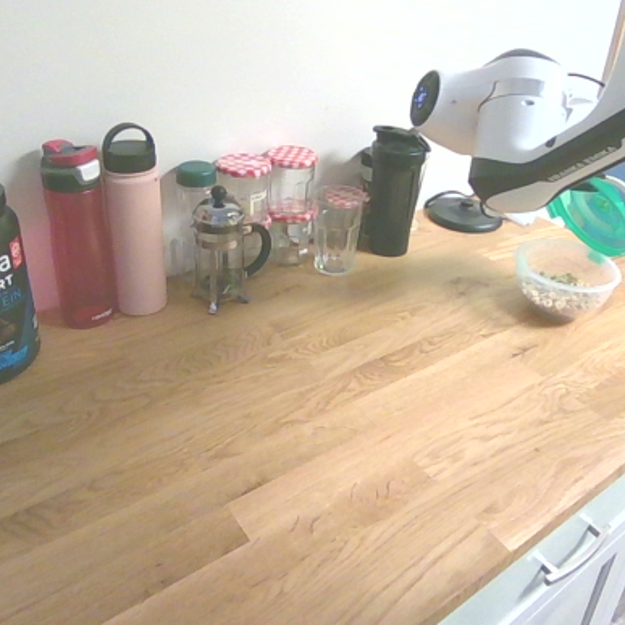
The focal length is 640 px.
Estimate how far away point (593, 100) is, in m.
0.830
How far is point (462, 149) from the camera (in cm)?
77.3
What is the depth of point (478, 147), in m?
0.696
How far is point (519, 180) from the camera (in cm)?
64.5
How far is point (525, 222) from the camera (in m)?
0.884
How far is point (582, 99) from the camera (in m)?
0.819
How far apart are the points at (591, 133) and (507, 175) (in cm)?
10.6
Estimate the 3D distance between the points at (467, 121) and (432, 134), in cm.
4.4
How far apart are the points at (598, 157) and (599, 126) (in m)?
0.034
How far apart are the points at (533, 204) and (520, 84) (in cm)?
12.8
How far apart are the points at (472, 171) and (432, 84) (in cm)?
11.8
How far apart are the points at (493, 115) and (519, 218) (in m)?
0.233
